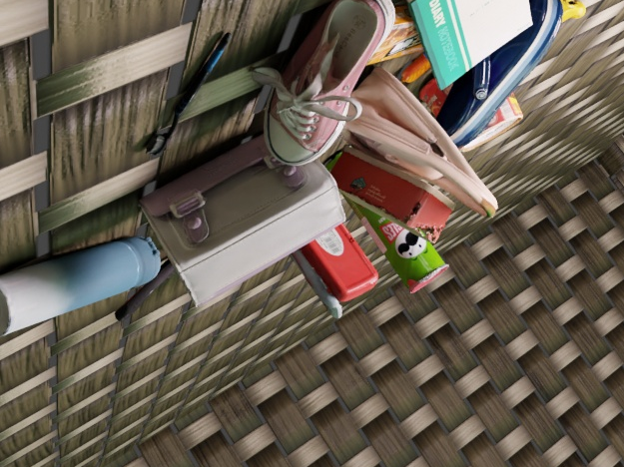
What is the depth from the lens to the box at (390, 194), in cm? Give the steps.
Edge pixels: (328, 161), (446, 224)
Actual size parallel to the image plane ~ 18.0 cm
Apparent size = sqrt((446 - 328)**2 + (224 - 161)**2) = 134 px
Focal length ~ 920 px
Distance = focal length * actual size / apparent size = 920 * 18.0 / 134 = 123.6 cm
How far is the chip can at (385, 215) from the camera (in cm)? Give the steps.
Edge pixels: (347, 145), (436, 277)
Actual size parallel to the image plane ~ 24.0 cm
Apparent size = sqrt((436 - 347)**2 + (277 - 145)**2) = 159 px
Distance = focal length * actual size / apparent size = 920 * 24.0 / 159 = 138.9 cm
